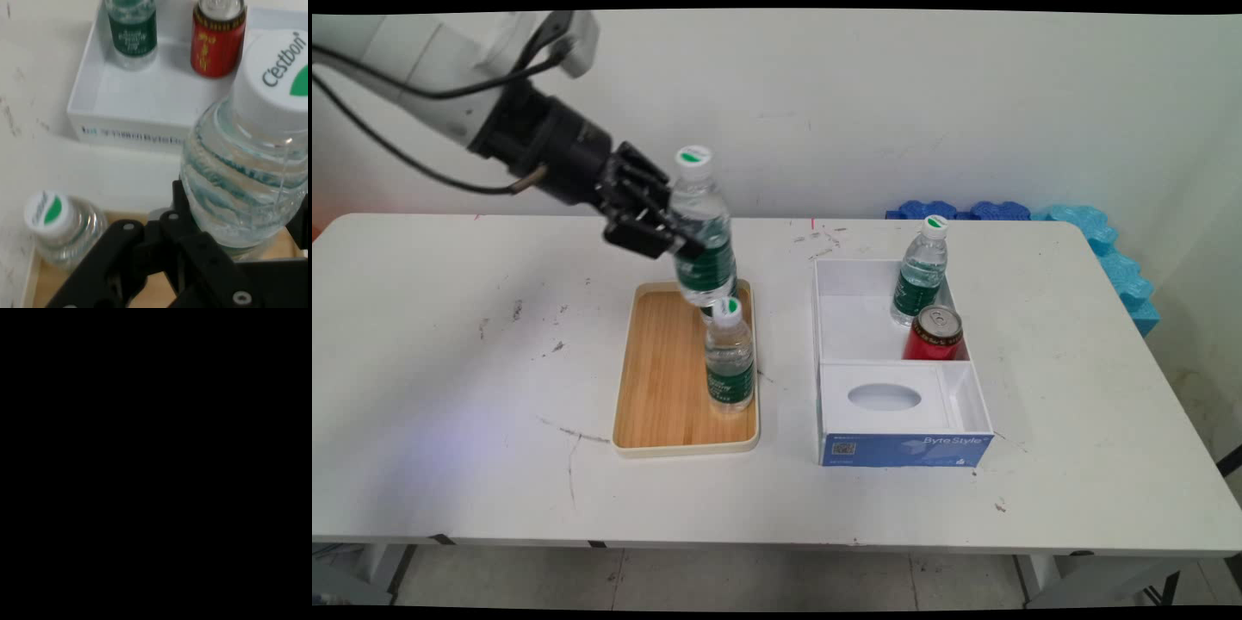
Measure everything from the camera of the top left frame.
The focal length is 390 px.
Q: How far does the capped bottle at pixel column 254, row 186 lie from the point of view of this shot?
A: Approximately 13.8 cm
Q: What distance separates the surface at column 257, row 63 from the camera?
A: Approximately 11.3 cm
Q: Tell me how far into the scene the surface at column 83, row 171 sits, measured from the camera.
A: Approximately 49.1 cm
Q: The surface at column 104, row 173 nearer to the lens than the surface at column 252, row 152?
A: No
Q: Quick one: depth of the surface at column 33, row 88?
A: Approximately 54.8 cm
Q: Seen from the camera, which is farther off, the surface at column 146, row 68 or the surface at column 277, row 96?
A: The surface at column 146, row 68
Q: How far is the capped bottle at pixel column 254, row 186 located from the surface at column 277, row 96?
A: Approximately 4.1 cm
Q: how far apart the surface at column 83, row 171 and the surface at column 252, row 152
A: Approximately 38.2 cm
